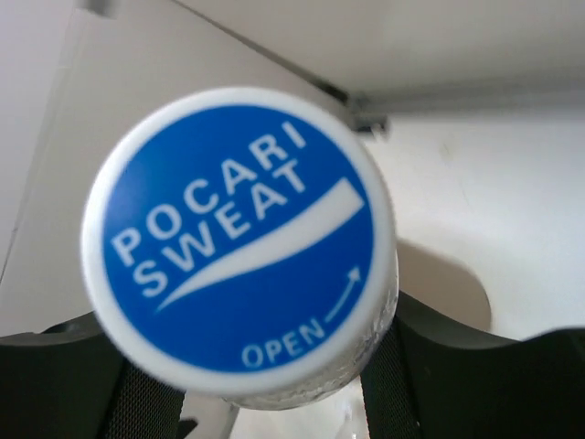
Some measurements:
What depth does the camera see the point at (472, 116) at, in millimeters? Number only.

540

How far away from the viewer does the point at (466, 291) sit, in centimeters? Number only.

46.7

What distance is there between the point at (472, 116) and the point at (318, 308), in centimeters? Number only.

58.4

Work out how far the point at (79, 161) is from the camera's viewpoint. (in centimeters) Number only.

60.9

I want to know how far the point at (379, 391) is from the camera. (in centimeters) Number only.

9.8

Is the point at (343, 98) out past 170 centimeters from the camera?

No.

